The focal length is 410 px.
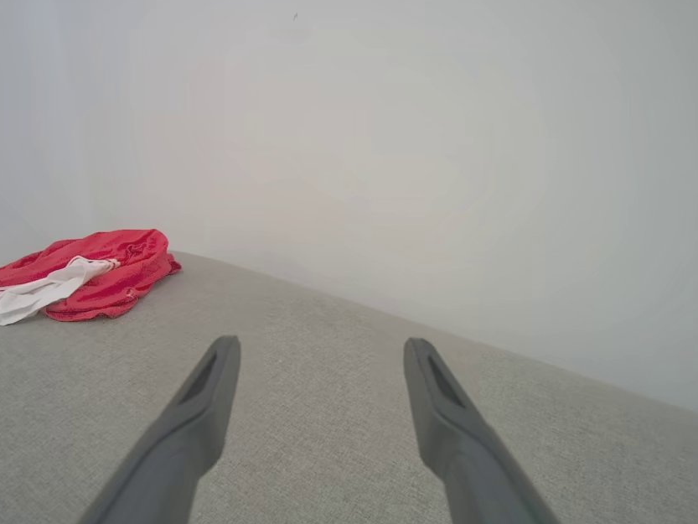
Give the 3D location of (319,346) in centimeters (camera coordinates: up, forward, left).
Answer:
(-8.4, 40.9, 2.9)

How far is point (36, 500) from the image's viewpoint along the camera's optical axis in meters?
0.239

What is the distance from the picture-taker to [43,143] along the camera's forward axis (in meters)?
0.838

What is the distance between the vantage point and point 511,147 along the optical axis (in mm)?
544

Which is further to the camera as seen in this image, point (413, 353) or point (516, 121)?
point (516, 121)

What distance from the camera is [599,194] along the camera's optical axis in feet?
1.710

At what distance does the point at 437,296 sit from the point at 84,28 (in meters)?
0.837

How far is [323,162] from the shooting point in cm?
65.3

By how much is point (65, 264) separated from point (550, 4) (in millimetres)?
648

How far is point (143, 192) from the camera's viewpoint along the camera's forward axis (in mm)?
846

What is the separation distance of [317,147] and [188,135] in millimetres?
271

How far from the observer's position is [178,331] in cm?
41.4

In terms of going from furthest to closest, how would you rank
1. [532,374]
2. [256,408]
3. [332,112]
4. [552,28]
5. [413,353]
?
[332,112], [552,28], [532,374], [256,408], [413,353]

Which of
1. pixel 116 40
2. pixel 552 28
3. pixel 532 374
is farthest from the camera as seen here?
pixel 116 40

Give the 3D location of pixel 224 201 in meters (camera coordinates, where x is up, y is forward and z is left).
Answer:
(0.112, 0.762, 0.232)

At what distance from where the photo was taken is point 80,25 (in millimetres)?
779

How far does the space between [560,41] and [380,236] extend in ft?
1.066

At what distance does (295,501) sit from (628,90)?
530 millimetres

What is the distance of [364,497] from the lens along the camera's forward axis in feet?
0.837

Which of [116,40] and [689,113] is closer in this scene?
[689,113]

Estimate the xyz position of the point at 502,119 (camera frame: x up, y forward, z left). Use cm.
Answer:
(17.7, 53.8, -18.9)

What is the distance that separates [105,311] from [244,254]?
36.7 cm

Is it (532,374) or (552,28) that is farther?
(552,28)
